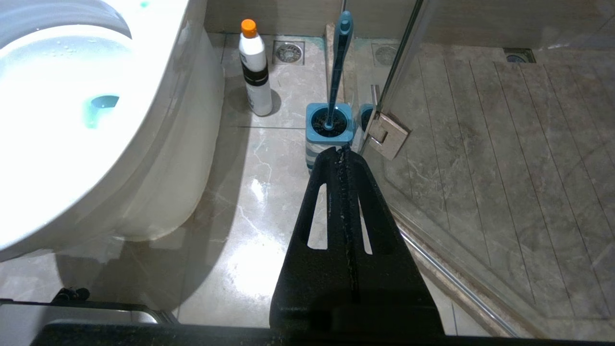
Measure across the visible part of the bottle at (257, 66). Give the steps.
True size ≈ 5.5 cm
Edge pixels: (242, 69), (267, 65)
Apparent size = √((267 - 242)² + (69 - 65)²) = 25 px
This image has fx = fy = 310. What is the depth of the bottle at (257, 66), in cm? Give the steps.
Distance = focal length · true size / apparent size = 310 · 5.5 / 25 = 68.2 cm
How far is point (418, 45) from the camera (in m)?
0.34
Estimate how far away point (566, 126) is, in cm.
33.6
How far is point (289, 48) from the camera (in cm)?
94.7
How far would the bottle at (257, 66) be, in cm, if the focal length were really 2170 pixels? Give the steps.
Distance = focal length · true size / apparent size = 2170 · 5.5 / 25 = 477.4 cm
